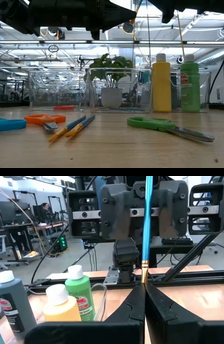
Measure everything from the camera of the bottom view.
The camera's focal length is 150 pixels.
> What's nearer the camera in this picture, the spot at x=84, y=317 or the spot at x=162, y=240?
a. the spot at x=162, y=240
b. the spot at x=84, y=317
b.
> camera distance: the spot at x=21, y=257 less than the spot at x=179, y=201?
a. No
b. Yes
a.
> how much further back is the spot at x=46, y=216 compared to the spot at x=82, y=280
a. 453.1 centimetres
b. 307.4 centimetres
a.
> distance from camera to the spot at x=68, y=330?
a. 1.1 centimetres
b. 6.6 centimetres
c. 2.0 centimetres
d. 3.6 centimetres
d.
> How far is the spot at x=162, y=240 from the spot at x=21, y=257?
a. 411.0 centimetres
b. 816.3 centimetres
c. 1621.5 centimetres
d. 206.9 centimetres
a.
